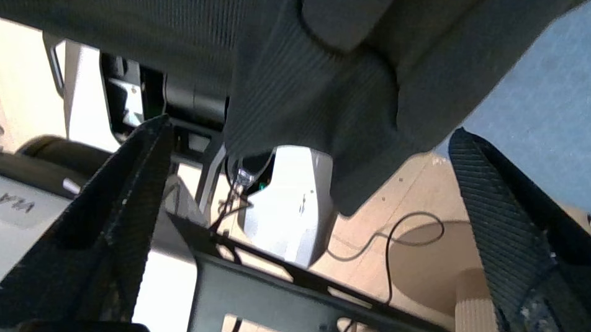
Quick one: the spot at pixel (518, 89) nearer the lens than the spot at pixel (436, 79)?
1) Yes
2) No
2
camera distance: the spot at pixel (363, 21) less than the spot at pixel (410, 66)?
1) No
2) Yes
2
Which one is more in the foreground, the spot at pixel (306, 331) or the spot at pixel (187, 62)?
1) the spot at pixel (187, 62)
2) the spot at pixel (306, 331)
1
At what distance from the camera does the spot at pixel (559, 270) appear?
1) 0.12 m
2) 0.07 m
2
